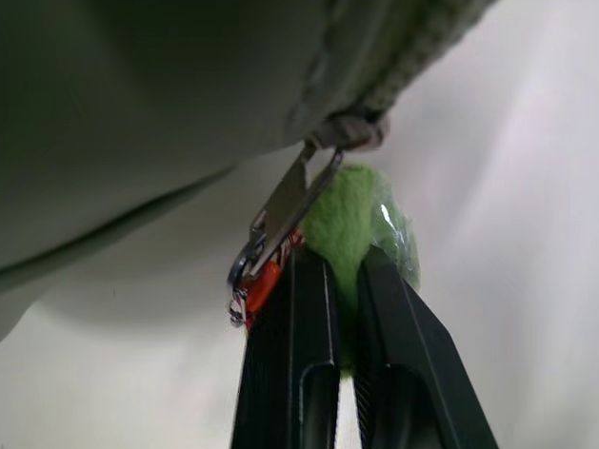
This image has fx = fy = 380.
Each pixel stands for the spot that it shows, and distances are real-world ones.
point-to-point distance the spot at pixel [306, 207]–the spot at pixel [434, 354]: 38 millimetres
Distance (the spot at pixel [401, 240], the spot at pixel [350, 265]): 24 millimetres
the spot at pixel [362, 311] vs the spot at pixel [401, 240] nearer camera: the spot at pixel [362, 311]
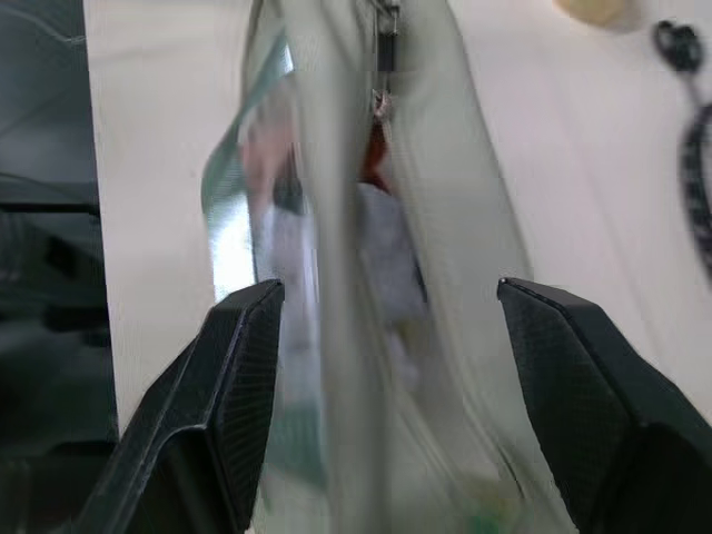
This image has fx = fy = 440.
point-to-point distance the spot at pixel [224, 474]–the spot at pixel [540, 58]: 320 millimetres
Distance (the spot at pixel [688, 253], the spot at pixel [600, 387]): 276 millimetres
the spot at pixel [98, 31] vs the spot at pixel [224, 474] nearer camera: the spot at pixel [224, 474]
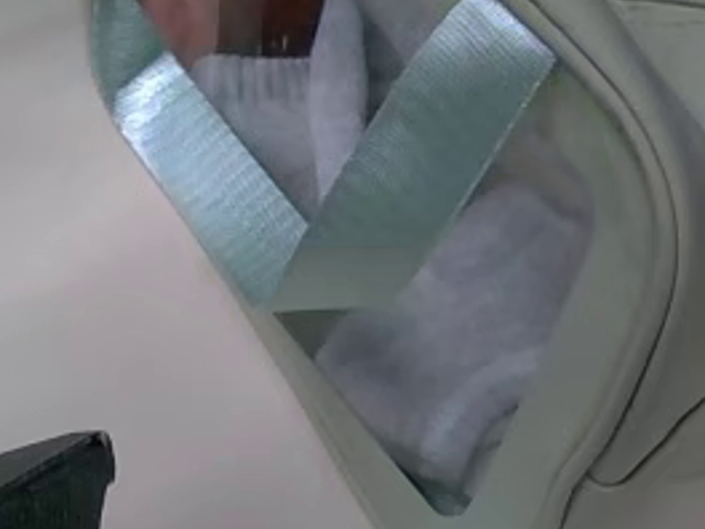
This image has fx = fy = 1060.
point-to-point distance the spot at pixel [217, 89]–the spot at pixel [682, 164]: 155 millimetres
Distance (the spot at pixel [607, 161], the spot at pixel [554, 6]): 27 millimetres
the spot at pixel [217, 89] vs the spot at pixel [12, 466] nearer camera: the spot at pixel [12, 466]
